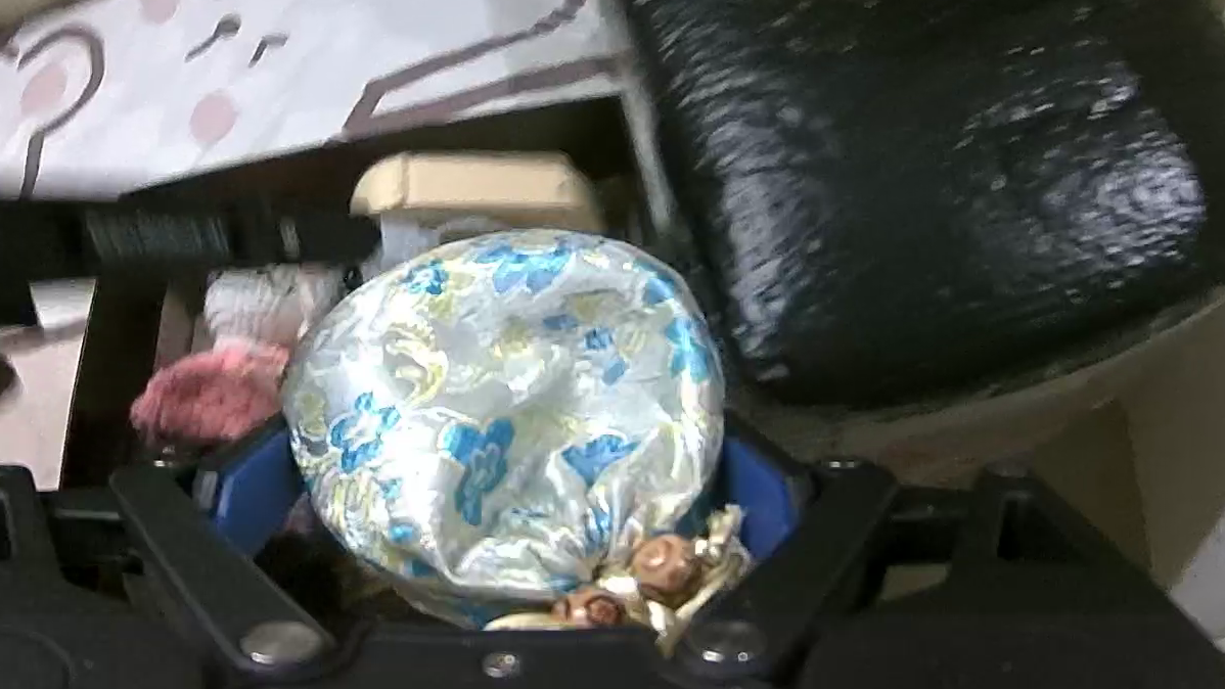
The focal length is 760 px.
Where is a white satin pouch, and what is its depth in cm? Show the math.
Position in the image: (505, 397)
Opposite edges: (305, 488), (724, 415)
Apparent size = √((724 - 305)² + (488 - 415)²) = 425 px
Physical size ≈ 6.7 cm
Depth = focal length · physical size / apparent size = 760 · 6.7 / 425 = 12.0 cm
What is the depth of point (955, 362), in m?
0.186
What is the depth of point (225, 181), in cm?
27.9
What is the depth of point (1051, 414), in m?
0.266
